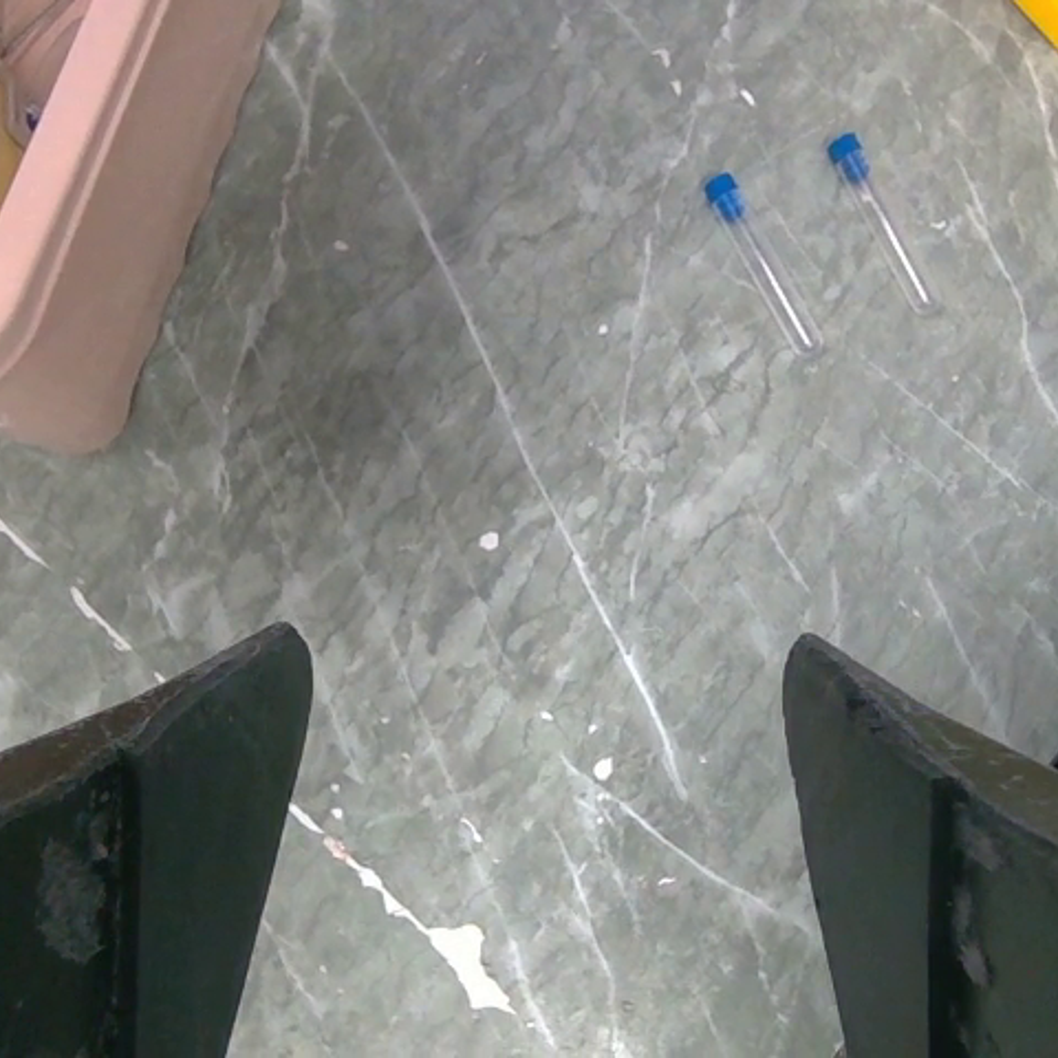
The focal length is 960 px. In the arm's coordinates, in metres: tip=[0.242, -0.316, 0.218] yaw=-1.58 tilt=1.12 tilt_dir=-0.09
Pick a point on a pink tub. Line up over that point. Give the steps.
Pink tub: at (109, 232)
Where the gripper would land: (481, 706)
Offset right in the picture ≈ -0.110 m
Offset up in the picture ≈ 0.121 m
Picture right, in the arm's axes = (cos(yaw), sin(yaw)) = (cos(-1.58), sin(-1.58)) = (-0.009, -1.000)
Picture up, in the arm's axes = (-sin(yaw), cos(yaw)) = (1.000, -0.009)
Move = offset right * picture right + offset up * picture up = -0.110 * (-0.009, -1.000) + 0.121 * (1.000, -0.009) = (0.122, 0.109) m
New position = tip + move = (0.242, -0.316) + (0.122, 0.109) = (0.364, -0.207) m
Distance to move = sqrt(0.122^2 + 0.109^2) = 0.164 m
Lined up already (within 0.02 m)? 0.164 >= 0.02, so no
